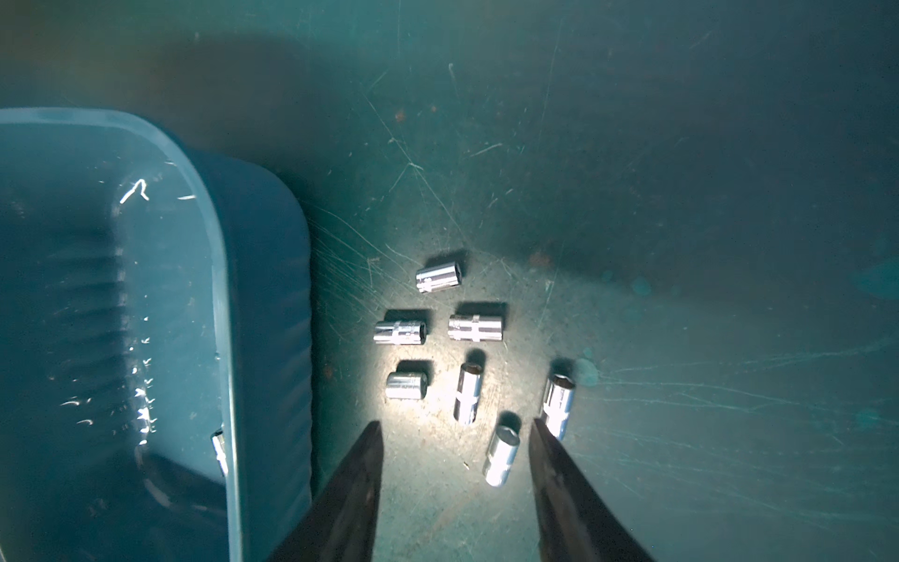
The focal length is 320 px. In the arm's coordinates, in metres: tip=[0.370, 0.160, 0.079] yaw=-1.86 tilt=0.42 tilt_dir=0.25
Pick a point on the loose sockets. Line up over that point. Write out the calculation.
Loose sockets: at (475, 328)
Where the gripper would land: (478, 366)
Error right in the image ≈ -0.002 m
Error up in the image ≈ 0.019 m
Image right, in the arm's axes = (cos(yaw), sin(yaw)) = (cos(-1.86), sin(-1.86)) = (-0.285, -0.958)
Image up, in the arm's axes = (-sin(yaw), cos(yaw)) = (0.958, -0.285)
Move = error right × image right + error up × image up = -0.002 × (-0.285, -0.958) + 0.019 × (0.958, -0.285) = (0.019, -0.003) m
New position = tip + move = (0.370, 0.160) + (0.019, -0.003) = (0.389, 0.157) m
Distance to move = √(0.019² + (-0.003)²) = 0.019 m
Lined up before the move (within 0.02 m)? 0.019 < 0.02, so yes
